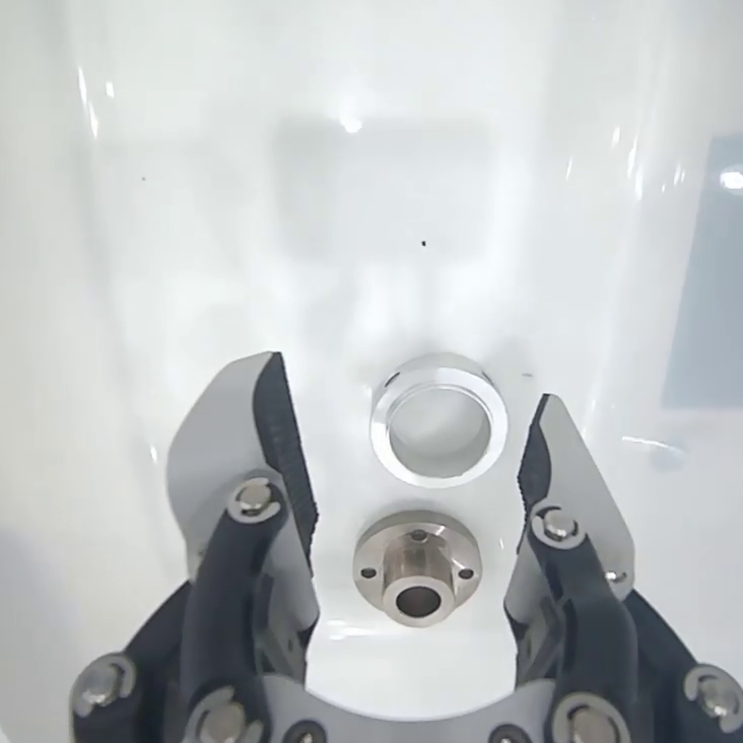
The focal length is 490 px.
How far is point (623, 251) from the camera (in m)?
0.160
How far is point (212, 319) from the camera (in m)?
0.170
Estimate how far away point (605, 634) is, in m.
0.071
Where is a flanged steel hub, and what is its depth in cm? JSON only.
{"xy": [417, 564], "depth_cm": 19.4}
